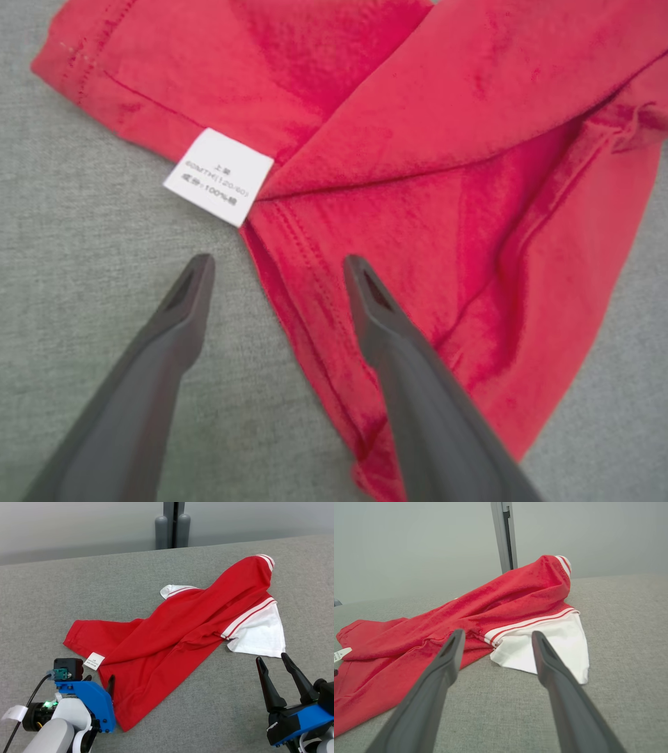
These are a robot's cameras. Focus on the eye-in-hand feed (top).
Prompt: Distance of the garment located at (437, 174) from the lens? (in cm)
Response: About 14.1 cm

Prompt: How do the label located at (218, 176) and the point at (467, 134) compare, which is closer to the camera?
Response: The label located at (218, 176)

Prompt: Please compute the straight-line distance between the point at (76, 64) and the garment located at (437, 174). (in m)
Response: About 0.136 m

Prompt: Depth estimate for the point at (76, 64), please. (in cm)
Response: About 10.0 cm

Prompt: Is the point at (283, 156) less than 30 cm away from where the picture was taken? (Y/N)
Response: Y

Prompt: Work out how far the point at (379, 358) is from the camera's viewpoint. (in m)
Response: About 0.081 m

